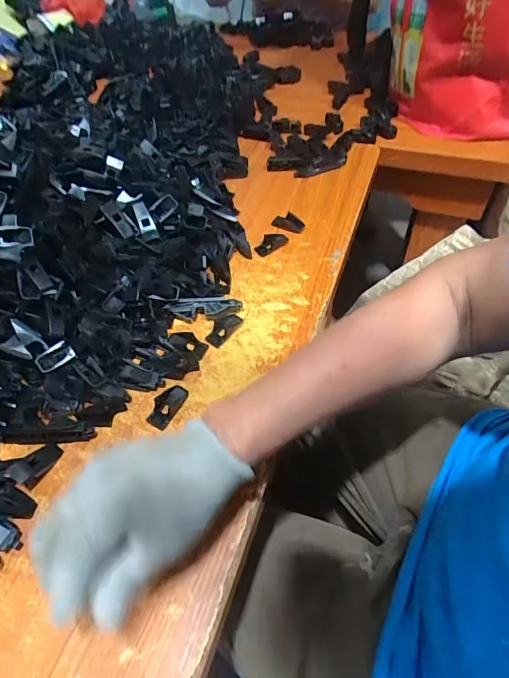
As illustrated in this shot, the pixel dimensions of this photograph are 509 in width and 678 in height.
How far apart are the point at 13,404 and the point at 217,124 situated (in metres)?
0.527

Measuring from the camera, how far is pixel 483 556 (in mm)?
289

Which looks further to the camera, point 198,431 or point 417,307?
point 417,307

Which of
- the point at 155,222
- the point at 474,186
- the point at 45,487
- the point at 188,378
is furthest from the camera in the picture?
the point at 474,186

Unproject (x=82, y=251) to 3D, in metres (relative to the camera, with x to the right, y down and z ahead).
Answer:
(-0.167, -0.085, 0.410)

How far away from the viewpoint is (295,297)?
0.455 m

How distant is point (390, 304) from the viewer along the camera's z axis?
0.322 m

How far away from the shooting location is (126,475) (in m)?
0.249

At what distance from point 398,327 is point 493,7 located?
51.3cm

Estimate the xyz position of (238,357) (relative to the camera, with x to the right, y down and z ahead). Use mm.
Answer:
(-15, 17, 410)

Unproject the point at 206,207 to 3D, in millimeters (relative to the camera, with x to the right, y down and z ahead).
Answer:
(-59, -162, 513)

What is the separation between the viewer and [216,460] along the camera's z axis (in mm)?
269

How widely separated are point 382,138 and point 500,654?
0.638 metres

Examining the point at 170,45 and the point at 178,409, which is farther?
the point at 170,45

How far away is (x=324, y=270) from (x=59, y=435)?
315 millimetres

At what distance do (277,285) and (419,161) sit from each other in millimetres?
364

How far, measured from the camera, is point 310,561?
1.299 ft

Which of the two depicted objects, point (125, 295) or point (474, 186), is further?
point (474, 186)

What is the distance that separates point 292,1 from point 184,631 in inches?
46.29

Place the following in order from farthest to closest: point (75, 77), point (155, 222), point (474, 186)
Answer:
point (75, 77) → point (474, 186) → point (155, 222)

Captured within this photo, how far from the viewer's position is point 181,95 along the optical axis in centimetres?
67.3

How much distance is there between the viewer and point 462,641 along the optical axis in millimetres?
286

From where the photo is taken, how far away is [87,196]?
17.12 inches
